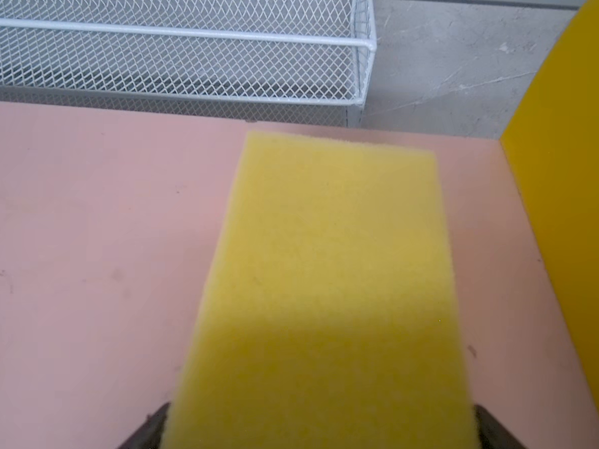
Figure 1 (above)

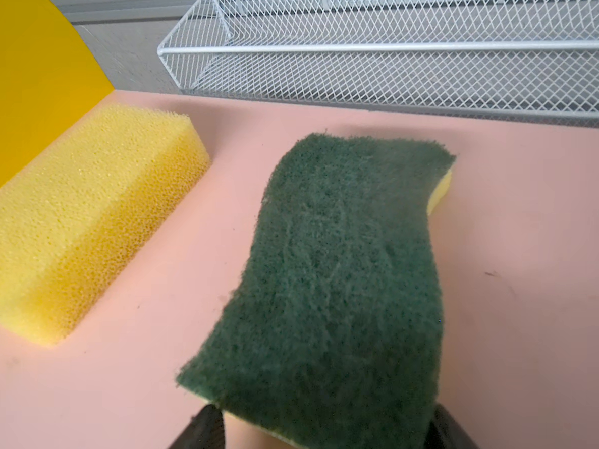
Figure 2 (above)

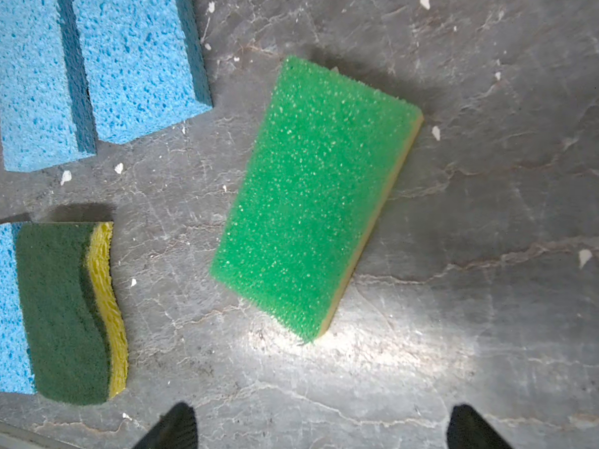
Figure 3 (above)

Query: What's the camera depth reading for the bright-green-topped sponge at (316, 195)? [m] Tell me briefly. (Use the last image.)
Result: It's about 0.159 metres away.
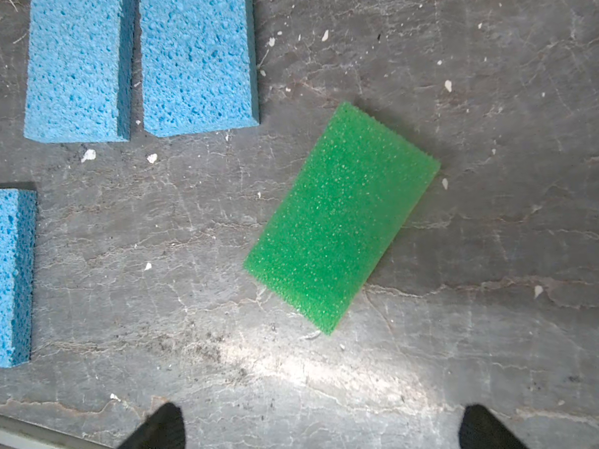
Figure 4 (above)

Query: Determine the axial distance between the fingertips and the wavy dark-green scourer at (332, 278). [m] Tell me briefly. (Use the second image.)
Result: That'd be 0.025 metres.
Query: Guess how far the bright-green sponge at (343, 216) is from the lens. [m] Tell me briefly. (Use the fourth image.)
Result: About 0.198 metres from the camera.
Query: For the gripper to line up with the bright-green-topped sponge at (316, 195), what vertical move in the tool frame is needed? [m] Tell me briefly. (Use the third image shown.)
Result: Estimate: 0.028 metres up.
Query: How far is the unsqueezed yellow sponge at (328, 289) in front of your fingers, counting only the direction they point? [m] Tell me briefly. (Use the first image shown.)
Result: Approx. 0.012 metres.
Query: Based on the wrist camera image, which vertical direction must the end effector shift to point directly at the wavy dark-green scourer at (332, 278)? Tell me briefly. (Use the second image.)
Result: It's up.
